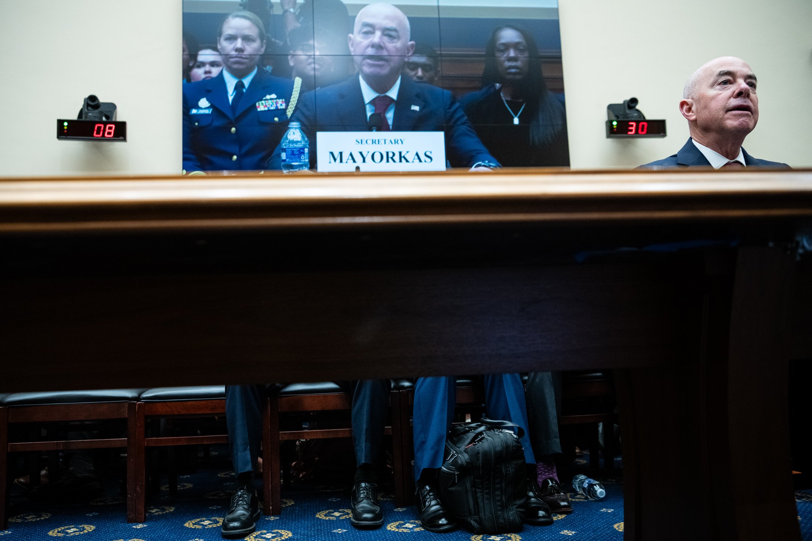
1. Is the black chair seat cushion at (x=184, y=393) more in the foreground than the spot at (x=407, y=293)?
nope
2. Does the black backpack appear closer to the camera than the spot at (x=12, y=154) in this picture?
yep
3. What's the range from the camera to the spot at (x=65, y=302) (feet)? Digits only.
6.2
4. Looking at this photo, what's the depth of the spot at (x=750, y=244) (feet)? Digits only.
6.1
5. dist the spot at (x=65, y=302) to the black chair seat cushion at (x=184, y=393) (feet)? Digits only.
4.9
